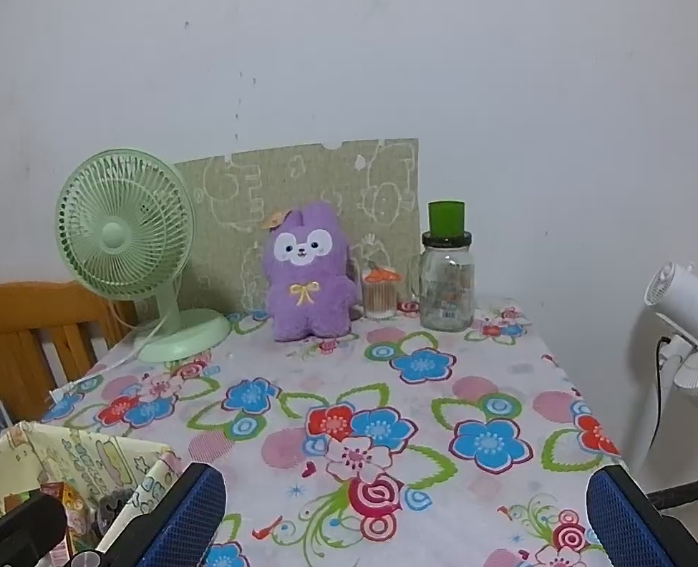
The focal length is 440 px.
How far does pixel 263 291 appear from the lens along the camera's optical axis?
0.793m

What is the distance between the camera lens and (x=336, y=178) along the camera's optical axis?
724mm

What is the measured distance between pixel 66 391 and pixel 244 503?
407 mm

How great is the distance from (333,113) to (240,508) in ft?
1.941

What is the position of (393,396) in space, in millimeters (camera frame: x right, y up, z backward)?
(49, -127, -486)

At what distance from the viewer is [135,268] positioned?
554 millimetres

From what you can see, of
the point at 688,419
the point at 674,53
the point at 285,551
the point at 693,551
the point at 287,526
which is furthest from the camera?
the point at 688,419

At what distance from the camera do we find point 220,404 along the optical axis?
0.502 metres

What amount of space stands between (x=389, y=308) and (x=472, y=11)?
1.725 ft

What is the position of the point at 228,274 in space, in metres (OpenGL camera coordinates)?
(-0.220, 0.020, -0.785)

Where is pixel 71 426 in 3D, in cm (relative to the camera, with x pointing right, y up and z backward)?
(-37.1, -16.9, -47.5)

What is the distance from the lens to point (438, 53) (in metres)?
0.644

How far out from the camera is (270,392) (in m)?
0.520

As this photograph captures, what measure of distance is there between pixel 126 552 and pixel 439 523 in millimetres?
290

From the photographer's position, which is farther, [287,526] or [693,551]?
[287,526]

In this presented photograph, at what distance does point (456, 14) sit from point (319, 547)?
75.3cm

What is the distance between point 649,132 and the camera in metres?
0.643

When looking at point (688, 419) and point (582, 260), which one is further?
point (688, 419)

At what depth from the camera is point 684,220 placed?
682 mm

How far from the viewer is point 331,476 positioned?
1.204 feet

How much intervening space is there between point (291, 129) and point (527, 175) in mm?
404

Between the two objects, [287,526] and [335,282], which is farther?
[335,282]

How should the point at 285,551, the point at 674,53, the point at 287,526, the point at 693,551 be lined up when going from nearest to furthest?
the point at 693,551
the point at 285,551
the point at 287,526
the point at 674,53
